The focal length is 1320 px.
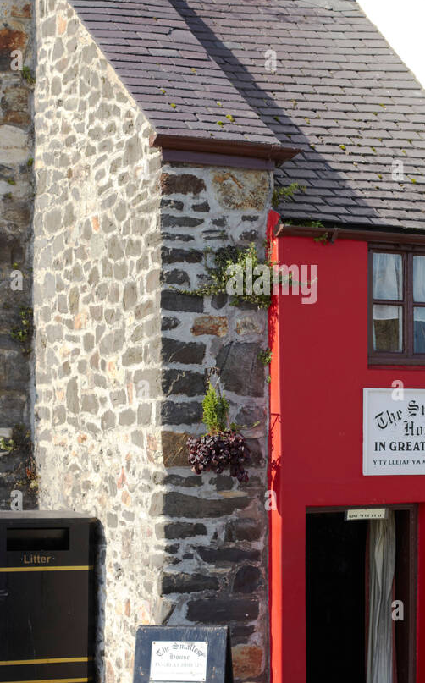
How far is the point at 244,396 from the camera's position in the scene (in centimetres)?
898

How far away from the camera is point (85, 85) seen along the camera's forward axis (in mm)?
10157

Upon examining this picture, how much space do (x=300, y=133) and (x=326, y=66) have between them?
1.37 metres

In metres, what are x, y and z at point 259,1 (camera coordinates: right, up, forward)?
(0.43, 3.09, 11.94)

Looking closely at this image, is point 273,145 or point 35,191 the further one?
point 35,191

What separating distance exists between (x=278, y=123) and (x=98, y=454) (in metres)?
2.87

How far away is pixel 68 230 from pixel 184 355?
232cm

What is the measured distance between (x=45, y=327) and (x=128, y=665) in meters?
3.19

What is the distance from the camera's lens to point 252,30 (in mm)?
11369

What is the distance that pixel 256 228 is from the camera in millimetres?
9039

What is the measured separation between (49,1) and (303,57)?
2196 mm

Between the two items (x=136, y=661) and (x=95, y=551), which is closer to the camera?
(x=136, y=661)

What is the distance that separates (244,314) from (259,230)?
589 millimetres

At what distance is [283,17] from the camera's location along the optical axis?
11.8 metres

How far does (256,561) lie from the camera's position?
893 cm

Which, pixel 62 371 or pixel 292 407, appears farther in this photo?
pixel 62 371

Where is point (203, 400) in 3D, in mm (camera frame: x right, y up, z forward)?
(-59, -394, 8808)

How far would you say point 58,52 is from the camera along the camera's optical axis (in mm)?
10860

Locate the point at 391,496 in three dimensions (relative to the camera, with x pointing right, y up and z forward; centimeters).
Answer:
(129, -111, 945)

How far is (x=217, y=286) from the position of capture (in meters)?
8.86

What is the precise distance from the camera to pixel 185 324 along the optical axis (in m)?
8.80
